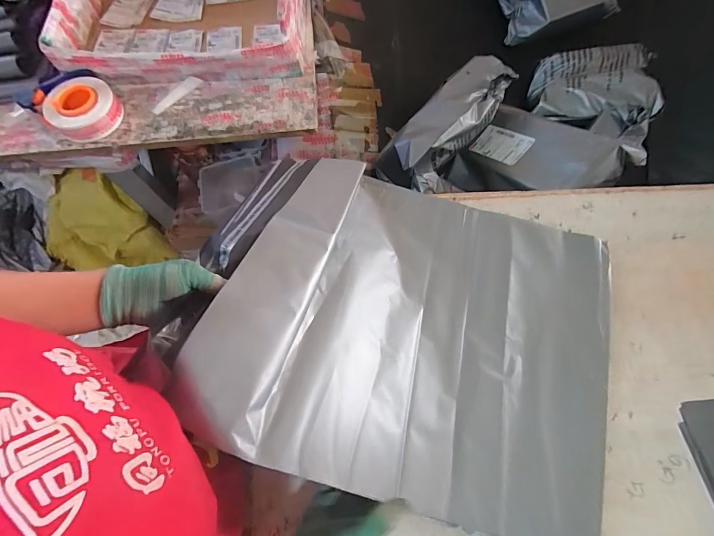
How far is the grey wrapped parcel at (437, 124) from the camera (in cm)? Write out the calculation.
Edge pixels: (488, 55), (418, 191)
Actual size: about 34.6 cm
Size in the image = sqrt((488 - 418)^2 + (191 - 55)^2) = 153 px
Focal length: about 360 px
Distance from the camera = focal length * actual size / size in the image = 360 * 34.6 / 153 = 81.4 cm
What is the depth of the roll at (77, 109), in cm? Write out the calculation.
Edge pixels: (40, 111), (124, 111)
Actual size: about 17.8 cm
Size in the image = 124 - 40 = 84 px
Distance from the camera = focal length * actual size / size in the image = 360 * 17.8 / 84 = 76.3 cm
